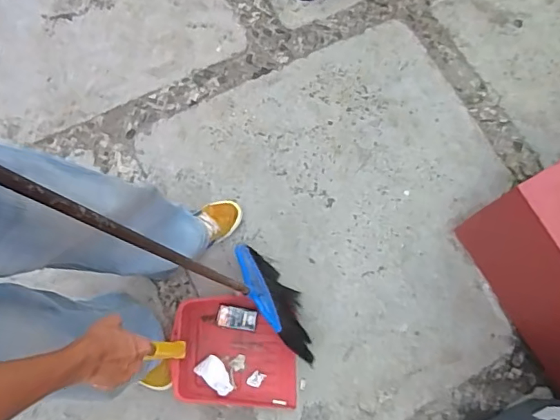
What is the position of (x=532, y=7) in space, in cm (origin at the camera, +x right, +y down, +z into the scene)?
(78.4, -62.8, 149.3)

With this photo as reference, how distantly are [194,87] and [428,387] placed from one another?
1027mm

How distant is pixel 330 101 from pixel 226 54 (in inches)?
13.37

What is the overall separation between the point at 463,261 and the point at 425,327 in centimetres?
20.2

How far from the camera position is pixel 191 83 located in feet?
4.699

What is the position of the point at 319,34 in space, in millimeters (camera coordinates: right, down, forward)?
(119, -525, 1469)

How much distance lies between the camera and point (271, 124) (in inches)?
54.93

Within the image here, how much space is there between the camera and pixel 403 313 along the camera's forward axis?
1.244 meters

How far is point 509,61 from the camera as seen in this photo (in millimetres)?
1424

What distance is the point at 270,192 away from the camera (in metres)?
1.336

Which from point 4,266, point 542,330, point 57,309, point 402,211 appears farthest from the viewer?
point 402,211

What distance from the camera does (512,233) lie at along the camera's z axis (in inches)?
41.52

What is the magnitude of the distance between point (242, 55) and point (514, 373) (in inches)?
44.89

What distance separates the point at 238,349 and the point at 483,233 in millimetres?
656

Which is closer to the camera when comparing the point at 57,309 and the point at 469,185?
the point at 57,309

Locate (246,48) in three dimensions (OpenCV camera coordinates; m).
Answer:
(-0.100, -0.479, 1.467)

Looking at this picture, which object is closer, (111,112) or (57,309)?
(57,309)

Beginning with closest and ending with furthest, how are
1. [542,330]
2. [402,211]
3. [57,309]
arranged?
[57,309] < [542,330] < [402,211]

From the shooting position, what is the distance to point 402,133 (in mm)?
1376

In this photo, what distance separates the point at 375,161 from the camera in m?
1.352

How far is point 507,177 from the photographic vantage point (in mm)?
1350

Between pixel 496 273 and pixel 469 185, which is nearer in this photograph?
pixel 496 273

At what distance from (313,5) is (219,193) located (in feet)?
2.132
